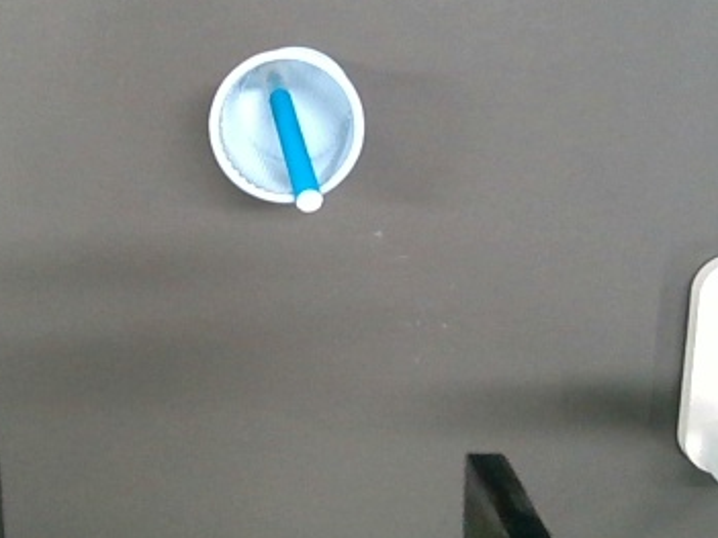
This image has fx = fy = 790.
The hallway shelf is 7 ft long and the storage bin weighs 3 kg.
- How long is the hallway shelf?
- 7 ft
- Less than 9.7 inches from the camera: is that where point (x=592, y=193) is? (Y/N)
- N
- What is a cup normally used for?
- Holding drinks
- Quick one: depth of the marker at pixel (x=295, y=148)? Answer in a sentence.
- Its depth is about 18.2 inches.
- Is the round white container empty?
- No, something is in it
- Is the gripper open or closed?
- Open
